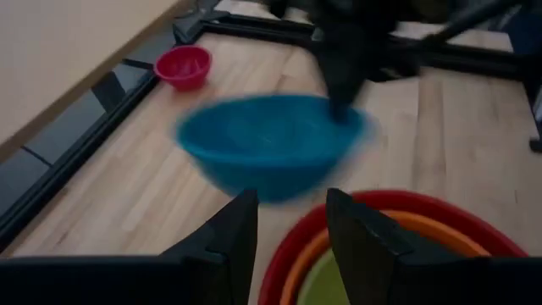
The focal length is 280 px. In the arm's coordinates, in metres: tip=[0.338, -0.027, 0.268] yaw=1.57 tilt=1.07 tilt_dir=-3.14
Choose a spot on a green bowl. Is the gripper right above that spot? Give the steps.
Green bowl: pixel (323, 291)
Going straight down, the gripper lands: below the image
Offset right in the image ≈ 0.034 m
Offset up in the image ≈ 0.015 m
Image right, in the arm's axes = (cos(yaw), sin(yaw)) = (cos(1.57), sin(1.57)) = (0.001, 1.000)
Image up, in the arm's axes = (-sin(yaw), cos(yaw)) = (-1.000, 0.001)
Move = offset right × image right + offset up × image up = 0.034 × (0.001, 1.000) + 0.015 × (-1.000, 0.001) = (-0.015, 0.034) m
Goal = tip + move = (0.338, -0.027) + (-0.015, 0.034) = (0.323, 0.007) m
Length of the move = √((-0.015)² + 0.034²) = 0.037 m
Lined up (within 0.02 m)? 0.037 ≥ 0.02, so no
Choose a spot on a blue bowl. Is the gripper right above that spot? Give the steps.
Blue bowl: pixel (266, 142)
Going straight down, the gripper lands: below the image
Offset right in the image ≈ -0.018 m
Offset up in the image ≈ 0.122 m
Image right, in the arm's axes = (cos(yaw), sin(yaw)) = (cos(1.57), sin(1.57)) = (0.001, 1.000)
Image up, in the arm's axes = (-sin(yaw), cos(yaw)) = (-1.000, 0.001)
Move = offset right × image right + offset up × image up = -0.018 × (0.001, 1.000) + 0.122 × (-1.000, 0.001) = (-0.122, -0.018) m
Goal = tip + move = (0.338, -0.027) + (-0.122, -0.018) = (0.216, -0.045) m
Length of the move = √((-0.122)² + (-0.018)²) = 0.123 m
Lined up (within 0.02 m)? 0.123 ≥ 0.02, so no
